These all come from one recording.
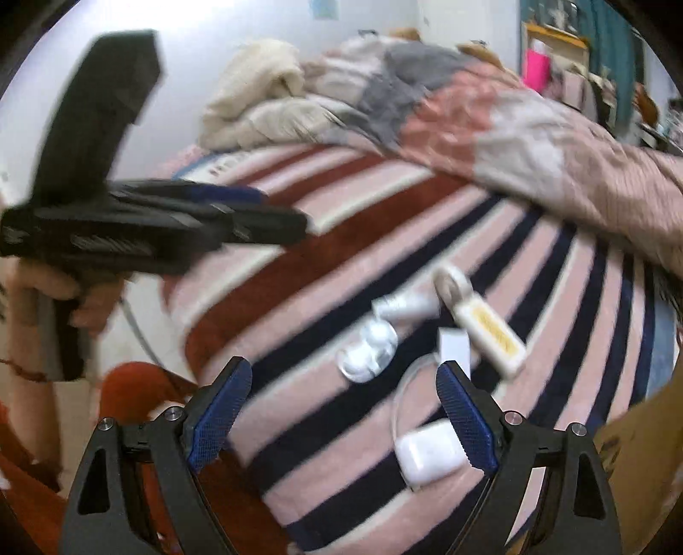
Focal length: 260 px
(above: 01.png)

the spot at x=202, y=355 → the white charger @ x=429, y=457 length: 23.6 centimeters
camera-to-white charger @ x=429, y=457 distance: 15.2 centimeters
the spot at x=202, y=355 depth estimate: 24.9 centimeters
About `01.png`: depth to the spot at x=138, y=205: 9.0 centimeters
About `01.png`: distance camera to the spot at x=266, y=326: 25.6 centimeters
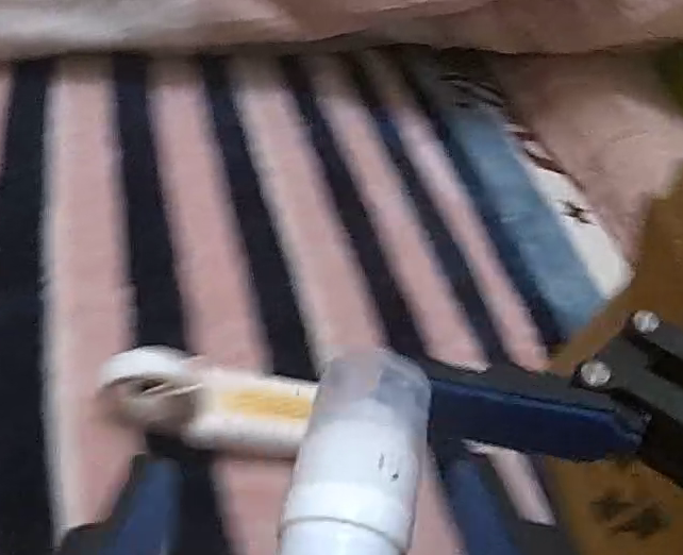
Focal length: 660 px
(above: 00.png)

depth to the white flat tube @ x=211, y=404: 27.1 centimeters
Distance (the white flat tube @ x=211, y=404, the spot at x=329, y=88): 34.8 centimeters
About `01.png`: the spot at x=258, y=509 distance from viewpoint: 15.0 centimeters
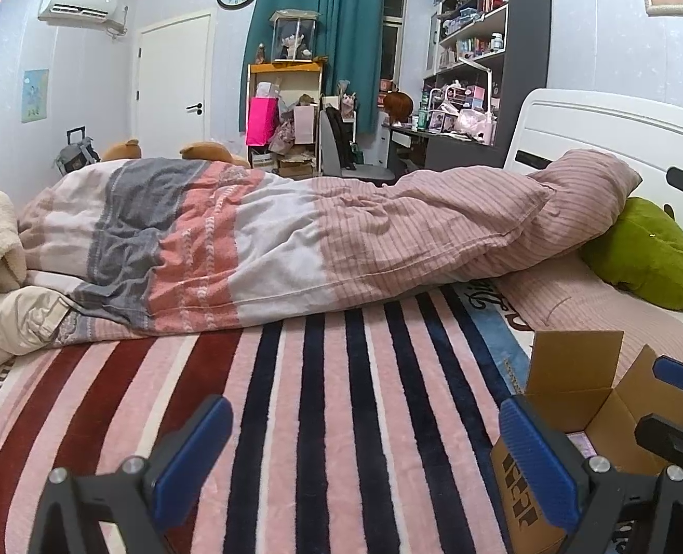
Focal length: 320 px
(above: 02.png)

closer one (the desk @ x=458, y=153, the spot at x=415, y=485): the spot at x=415, y=485
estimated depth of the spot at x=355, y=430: 35.0 centimeters
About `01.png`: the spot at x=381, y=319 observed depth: 24.1 centimeters
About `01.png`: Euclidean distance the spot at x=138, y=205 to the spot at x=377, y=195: 34.9 centimeters
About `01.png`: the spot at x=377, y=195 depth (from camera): 38.6 centimeters
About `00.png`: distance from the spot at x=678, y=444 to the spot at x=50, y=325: 25.7 centimeters
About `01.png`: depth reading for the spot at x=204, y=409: 7.2 centimeters
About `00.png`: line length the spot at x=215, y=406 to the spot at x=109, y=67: 28.6 centimeters
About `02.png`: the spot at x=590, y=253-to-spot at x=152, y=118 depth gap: 195.9 centimeters
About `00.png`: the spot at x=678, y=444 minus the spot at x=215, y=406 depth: -13.1 centimeters
